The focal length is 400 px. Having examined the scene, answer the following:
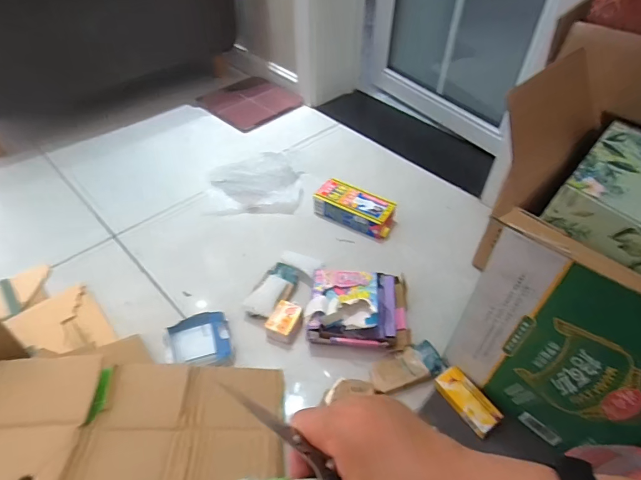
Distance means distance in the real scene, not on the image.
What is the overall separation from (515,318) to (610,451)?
281mm

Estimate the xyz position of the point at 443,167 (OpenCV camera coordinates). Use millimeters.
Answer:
(470, -276, 1487)

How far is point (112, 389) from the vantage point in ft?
2.14

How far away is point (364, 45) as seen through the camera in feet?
4.85

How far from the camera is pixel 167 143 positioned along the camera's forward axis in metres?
1.28

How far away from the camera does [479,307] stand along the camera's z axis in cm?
61.5

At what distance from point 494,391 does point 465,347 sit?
9.8cm

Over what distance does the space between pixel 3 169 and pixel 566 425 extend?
4.969 ft

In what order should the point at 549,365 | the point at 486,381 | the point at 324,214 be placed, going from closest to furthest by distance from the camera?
the point at 549,365, the point at 486,381, the point at 324,214

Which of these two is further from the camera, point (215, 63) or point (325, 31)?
point (215, 63)

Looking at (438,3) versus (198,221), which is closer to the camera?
(198,221)

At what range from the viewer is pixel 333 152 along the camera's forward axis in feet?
3.96

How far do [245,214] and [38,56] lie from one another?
83.6 centimetres

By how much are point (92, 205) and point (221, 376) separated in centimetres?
66.2

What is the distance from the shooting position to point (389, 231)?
100.9 centimetres

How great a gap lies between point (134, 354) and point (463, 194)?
908 mm

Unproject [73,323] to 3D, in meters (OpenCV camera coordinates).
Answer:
(-0.497, 0.168, 0.832)

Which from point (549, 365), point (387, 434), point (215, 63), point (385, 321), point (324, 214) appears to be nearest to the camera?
point (387, 434)

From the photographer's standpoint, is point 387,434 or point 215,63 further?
point 215,63

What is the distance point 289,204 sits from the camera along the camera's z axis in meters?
1.09

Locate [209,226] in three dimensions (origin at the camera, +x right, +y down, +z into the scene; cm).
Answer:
(-28.7, -3.6, 105.5)

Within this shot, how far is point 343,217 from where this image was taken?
1.02m

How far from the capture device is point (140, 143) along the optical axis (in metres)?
1.26
